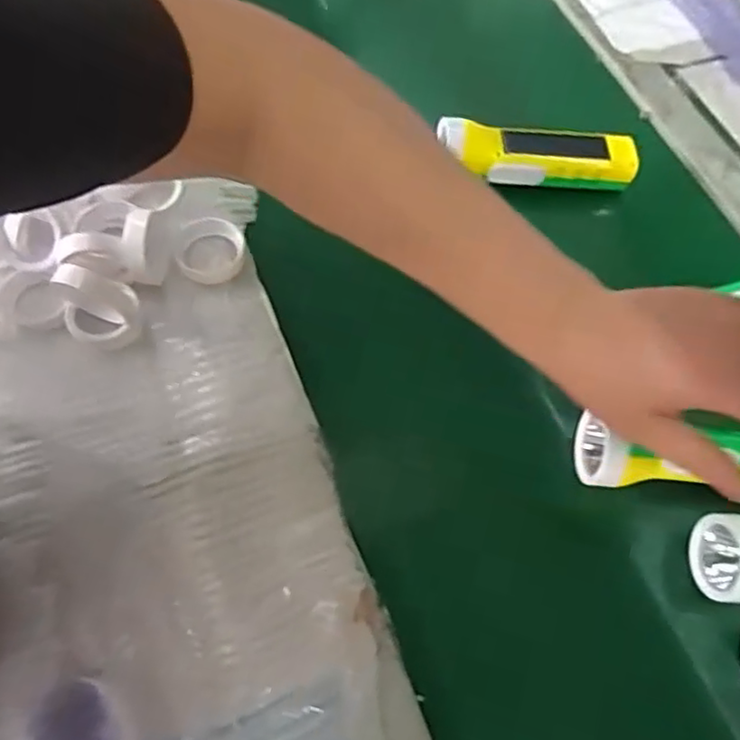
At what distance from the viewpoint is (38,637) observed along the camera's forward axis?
351 mm

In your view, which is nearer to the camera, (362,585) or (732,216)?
(362,585)

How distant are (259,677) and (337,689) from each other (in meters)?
0.047

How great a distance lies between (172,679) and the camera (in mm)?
342

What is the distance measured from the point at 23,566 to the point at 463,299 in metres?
0.314

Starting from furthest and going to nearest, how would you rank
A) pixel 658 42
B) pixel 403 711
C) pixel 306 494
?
pixel 658 42
pixel 306 494
pixel 403 711

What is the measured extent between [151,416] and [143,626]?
140mm

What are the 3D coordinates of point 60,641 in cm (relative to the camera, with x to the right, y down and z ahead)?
(-18.5, 16.2, 35.0)

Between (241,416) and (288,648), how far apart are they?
15.8 centimetres

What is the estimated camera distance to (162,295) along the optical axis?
46.9 cm

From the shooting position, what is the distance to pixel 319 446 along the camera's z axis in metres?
0.427

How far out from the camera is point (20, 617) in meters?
0.356

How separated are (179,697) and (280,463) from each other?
0.504 ft

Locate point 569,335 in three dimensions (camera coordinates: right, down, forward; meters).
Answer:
(0.102, -0.016, 0.321)

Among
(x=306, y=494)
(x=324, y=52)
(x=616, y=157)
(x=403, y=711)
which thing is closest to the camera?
(x=324, y=52)

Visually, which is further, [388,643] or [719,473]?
[388,643]

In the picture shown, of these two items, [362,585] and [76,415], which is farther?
[76,415]

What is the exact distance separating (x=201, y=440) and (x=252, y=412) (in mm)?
41

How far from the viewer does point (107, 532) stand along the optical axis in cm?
38.2

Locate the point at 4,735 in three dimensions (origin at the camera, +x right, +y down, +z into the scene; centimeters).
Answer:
(-20.6, 20.5, 32.4)

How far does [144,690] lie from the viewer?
33.9 centimetres

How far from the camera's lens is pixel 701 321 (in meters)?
0.319

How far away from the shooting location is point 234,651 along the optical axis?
35.0 cm
